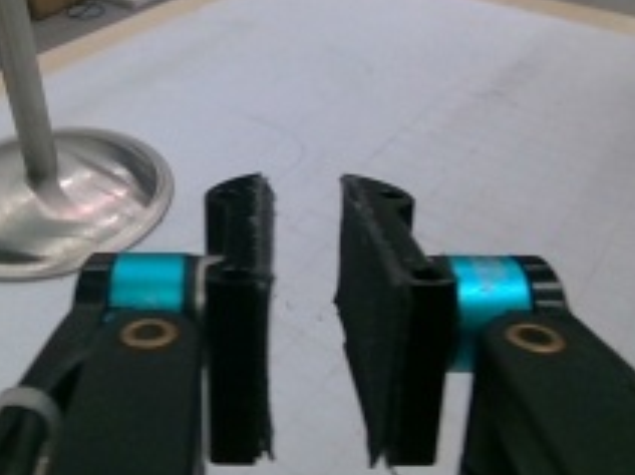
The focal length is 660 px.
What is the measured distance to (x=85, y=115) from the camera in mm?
446

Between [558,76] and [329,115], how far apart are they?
0.198 metres

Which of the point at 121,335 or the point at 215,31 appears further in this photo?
the point at 215,31

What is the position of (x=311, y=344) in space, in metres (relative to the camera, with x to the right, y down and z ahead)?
(-0.004, 0.048, 0.302)

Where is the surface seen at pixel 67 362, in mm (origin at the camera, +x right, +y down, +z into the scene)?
(-27, 14, 70)

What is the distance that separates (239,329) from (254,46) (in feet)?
1.654

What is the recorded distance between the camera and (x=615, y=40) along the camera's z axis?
1.969 feet

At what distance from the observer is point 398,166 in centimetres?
42.0

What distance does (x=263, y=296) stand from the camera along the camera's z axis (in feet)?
0.259

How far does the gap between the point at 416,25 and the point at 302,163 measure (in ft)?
0.860

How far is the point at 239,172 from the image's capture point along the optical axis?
40.3 cm

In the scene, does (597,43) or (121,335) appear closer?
(121,335)

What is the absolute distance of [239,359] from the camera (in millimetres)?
80

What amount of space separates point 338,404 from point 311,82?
293mm

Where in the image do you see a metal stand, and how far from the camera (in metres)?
[43,202], 0.355 metres

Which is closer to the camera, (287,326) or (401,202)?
(401,202)

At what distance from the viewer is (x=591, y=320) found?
0.327 m

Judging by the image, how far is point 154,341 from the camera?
0.068 metres
